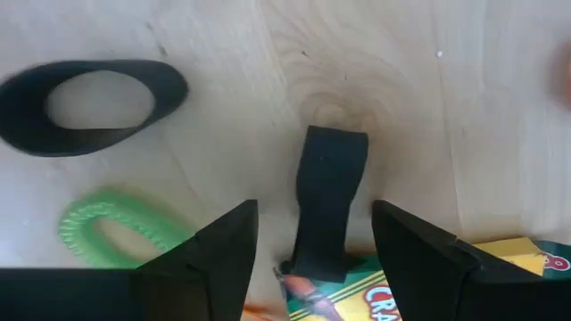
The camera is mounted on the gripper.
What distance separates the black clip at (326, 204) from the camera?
0.09 metres

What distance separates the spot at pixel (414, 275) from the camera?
0.08 metres

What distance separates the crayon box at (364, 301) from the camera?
0.11 metres

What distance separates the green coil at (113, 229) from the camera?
0.12 metres

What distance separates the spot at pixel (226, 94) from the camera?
0.09 metres

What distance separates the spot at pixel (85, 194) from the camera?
0.11 metres

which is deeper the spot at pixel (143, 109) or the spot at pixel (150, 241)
the spot at pixel (150, 241)

